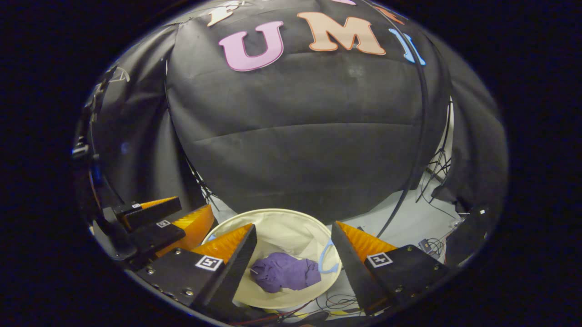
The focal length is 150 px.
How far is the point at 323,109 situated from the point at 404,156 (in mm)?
497

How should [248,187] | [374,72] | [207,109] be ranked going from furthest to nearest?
[248,187] → [207,109] → [374,72]

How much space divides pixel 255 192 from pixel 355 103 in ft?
2.057

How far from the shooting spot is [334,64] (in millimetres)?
391

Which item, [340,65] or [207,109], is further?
[207,109]

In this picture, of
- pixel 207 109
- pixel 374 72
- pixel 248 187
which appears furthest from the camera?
pixel 248 187

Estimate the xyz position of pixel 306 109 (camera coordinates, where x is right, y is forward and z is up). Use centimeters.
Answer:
(5.2, 48.9, 23.6)

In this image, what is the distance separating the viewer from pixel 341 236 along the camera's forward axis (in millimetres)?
112

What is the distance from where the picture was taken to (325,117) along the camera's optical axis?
49.9 cm

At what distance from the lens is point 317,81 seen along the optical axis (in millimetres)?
435

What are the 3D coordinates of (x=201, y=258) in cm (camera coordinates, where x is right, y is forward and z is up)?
(-6.0, 6.2, -6.8)

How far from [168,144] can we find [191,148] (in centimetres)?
11.8

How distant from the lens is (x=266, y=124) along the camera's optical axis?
0.522 m

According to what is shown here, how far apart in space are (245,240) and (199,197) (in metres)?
0.712

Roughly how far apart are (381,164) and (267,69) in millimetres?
684

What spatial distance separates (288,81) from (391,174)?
72.1 centimetres

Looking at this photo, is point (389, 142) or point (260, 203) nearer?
point (389, 142)

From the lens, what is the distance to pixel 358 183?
68.9 cm

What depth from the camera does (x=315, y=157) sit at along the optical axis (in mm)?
577

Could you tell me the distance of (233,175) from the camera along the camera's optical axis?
0.622 meters

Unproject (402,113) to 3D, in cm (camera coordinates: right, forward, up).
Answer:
(46.8, 44.7, 26.0)

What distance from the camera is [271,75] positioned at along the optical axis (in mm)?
432
